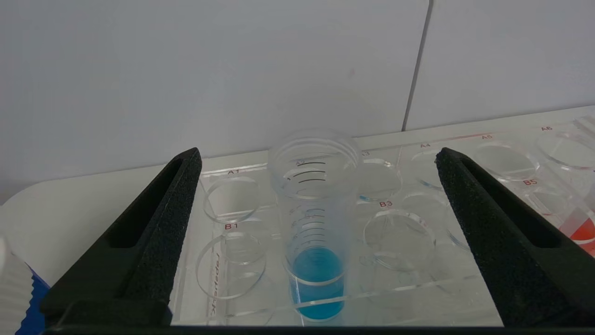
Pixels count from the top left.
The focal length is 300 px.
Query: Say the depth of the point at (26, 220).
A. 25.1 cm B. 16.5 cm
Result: A
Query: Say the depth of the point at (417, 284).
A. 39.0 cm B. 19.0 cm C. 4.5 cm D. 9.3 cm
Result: B
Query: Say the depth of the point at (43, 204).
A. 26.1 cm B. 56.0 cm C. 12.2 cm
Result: A
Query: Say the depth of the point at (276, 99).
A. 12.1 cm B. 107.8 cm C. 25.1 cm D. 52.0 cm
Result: C
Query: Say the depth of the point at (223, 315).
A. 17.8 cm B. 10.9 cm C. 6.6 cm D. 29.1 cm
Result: A
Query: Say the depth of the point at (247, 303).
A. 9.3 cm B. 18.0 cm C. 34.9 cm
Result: B
